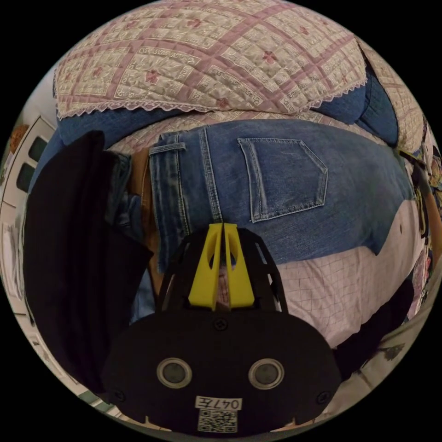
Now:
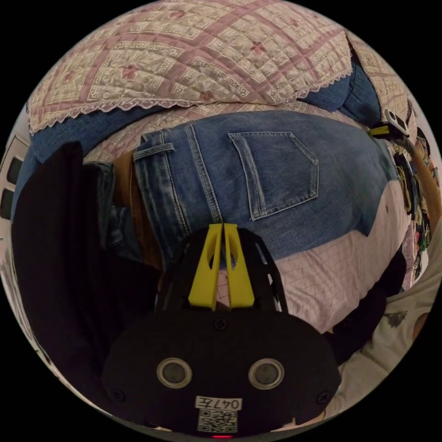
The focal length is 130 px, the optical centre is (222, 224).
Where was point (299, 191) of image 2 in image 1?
[304, 197]
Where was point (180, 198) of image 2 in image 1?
[184, 192]
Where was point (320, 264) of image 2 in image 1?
[320, 277]
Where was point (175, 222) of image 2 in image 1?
[177, 213]
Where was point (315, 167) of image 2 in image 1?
[324, 175]
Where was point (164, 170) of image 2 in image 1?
[174, 165]
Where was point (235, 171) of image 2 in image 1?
[239, 172]
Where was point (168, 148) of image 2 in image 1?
[180, 146]
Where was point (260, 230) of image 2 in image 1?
[259, 233]
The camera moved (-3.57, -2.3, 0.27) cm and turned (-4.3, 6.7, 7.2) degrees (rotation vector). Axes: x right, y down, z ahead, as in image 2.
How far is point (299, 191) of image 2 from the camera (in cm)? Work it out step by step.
In image 1: (304, 197)
Lens distortion: too large to triangulate
Depth ≈ 26.0 cm
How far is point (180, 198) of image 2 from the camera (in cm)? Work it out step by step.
In image 1: (184, 192)
Lens distortion: small
Without the rotation = (184, 192) rotated by (4.3, -6.7, -7.2) degrees = (161, 186)
Disparity in x = 161 - 180 = -19 px
Pixels from centre = 161 - 222 = -61 px
Depth = (focal length · move right - pixels from centre · move ahead) / disparity = (130 · (-3.57) - (-61) · 0.27) / (-19) = (-464.1 - (-16.47)) / (-19) = -447.63 / (-19) = 23.6 cm
